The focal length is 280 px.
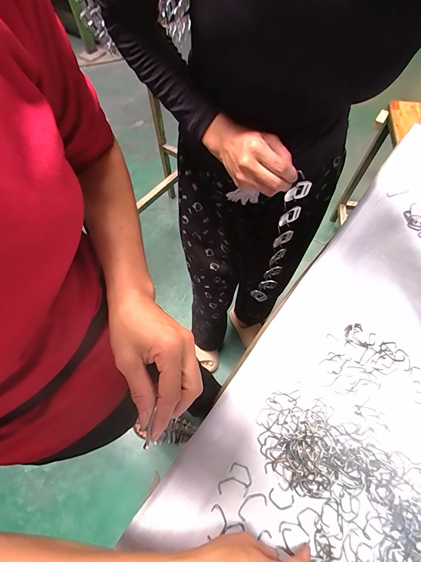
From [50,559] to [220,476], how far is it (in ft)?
0.64

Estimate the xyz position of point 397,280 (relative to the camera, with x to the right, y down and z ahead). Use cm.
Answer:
(32.9, -0.1, 48.3)

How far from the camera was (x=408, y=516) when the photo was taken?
0.32 meters

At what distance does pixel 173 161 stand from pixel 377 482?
4.642 feet

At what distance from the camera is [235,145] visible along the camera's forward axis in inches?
14.53

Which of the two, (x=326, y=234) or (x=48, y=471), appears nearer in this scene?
(x=48, y=471)

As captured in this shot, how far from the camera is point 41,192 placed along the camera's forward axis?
0.588 feet

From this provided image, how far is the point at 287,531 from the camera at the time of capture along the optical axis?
32.1 centimetres

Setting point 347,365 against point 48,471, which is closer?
point 347,365

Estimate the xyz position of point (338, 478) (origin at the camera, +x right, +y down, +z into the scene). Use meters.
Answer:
(0.164, 0.253, 0.341)

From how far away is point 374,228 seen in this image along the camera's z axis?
54.3 centimetres

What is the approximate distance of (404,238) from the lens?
0.53m

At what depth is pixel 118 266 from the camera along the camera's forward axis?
0.28 metres

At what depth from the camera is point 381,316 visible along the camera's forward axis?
1.468 feet

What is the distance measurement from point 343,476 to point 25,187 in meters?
0.45

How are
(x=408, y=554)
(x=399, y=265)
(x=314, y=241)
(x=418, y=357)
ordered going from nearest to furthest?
(x=408, y=554) < (x=418, y=357) < (x=399, y=265) < (x=314, y=241)

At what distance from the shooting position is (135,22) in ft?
1.20

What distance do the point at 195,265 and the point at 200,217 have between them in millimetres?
138

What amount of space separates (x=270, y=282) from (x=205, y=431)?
13.63 inches

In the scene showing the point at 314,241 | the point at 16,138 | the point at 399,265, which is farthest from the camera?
the point at 314,241

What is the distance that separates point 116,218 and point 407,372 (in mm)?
457

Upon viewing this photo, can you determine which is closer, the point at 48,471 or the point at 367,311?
the point at 367,311

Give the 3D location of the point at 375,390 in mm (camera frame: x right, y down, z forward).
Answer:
(244, 163, 398)
